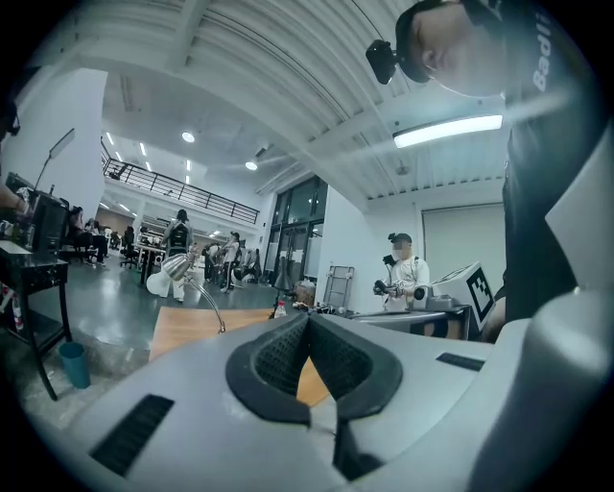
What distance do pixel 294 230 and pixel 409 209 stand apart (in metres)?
3.897

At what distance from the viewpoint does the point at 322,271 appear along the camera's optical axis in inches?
141.70

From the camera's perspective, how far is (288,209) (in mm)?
6042

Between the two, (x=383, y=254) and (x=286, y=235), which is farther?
(x=286, y=235)

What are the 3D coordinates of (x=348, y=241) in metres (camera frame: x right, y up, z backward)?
(0.983, 0.045, -3.322)

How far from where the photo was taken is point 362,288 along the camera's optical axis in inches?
111.17

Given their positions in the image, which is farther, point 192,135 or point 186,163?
point 186,163

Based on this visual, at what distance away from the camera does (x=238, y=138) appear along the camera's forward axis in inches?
163.15

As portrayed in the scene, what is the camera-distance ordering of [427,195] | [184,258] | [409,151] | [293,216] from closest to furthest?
[184,258], [409,151], [427,195], [293,216]

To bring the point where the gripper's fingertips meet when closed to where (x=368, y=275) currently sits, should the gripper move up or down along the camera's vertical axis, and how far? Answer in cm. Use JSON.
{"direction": "down", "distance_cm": 60.1}

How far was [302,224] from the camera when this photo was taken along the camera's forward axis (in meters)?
5.141

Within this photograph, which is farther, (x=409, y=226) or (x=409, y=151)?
(x=409, y=226)

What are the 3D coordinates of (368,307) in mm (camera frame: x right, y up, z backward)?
(1239, -1270, -2630)

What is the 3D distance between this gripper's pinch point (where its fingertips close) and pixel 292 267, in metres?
5.066

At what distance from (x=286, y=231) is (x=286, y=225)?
23.3cm

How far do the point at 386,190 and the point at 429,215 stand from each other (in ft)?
3.308

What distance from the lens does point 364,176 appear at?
233.5 centimetres

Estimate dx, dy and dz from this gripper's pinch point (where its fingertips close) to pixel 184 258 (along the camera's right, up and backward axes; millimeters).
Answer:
(-294, 17, -169)

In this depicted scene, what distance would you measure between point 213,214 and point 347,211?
5.501 m

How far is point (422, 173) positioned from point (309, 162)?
1.905 meters

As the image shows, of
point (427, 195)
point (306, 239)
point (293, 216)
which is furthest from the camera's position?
point (293, 216)

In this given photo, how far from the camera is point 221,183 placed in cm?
583.9

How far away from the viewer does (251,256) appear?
588.8cm

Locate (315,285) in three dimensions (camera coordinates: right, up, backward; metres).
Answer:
(0.222, -1.146, -3.819)

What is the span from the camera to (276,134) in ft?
4.740

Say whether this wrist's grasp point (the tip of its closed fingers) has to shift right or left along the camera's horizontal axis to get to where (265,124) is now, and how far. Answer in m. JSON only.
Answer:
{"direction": "left", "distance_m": 0.471}

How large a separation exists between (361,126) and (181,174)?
23.671 feet
